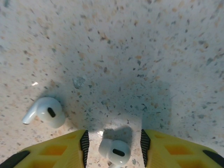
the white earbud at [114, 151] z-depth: 0.090 metres
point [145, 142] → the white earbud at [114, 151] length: 0.021 metres
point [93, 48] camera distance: 0.084 metres
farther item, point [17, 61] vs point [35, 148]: Point [17, 61]
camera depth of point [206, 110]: 0.087 metres
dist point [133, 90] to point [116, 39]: 0.033 metres
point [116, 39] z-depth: 0.081 metres
